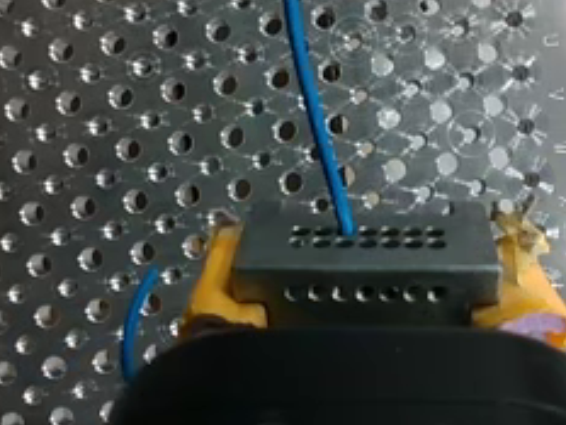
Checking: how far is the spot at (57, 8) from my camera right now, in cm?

28.7 cm

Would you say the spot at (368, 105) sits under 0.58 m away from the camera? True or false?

true

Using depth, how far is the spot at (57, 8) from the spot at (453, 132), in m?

0.157 m

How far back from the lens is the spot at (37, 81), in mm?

291 mm

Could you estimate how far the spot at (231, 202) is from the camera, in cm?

28.2 cm

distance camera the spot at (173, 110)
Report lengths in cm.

28.3 cm

